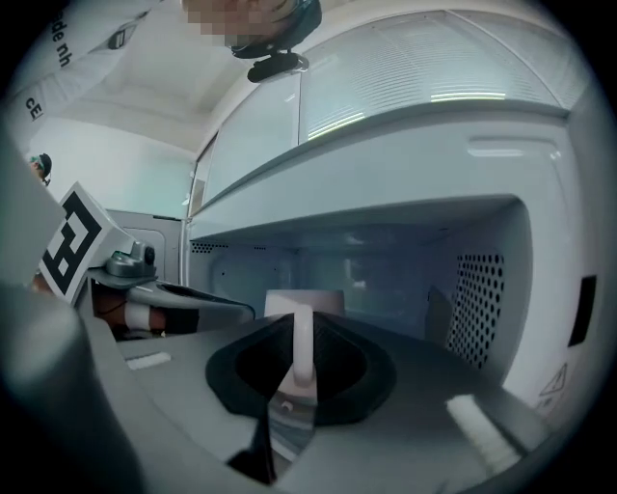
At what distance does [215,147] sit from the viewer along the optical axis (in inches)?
54.33

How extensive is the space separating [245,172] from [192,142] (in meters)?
2.418

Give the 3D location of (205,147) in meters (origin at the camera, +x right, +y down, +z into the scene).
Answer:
(-1.633, -1.542, 1.763)

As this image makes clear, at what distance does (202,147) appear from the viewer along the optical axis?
1807mm

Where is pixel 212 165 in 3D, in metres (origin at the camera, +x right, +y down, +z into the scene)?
(-1.080, -0.885, 1.339)

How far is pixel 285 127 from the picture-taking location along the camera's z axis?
71.3 cm

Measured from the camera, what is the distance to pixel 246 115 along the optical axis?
3.365 feet

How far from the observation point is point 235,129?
1.103 m

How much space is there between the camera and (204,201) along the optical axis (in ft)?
4.436

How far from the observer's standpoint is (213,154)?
137.8 centimetres

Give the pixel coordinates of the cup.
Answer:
(307, 302)

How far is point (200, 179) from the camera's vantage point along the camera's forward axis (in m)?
1.968
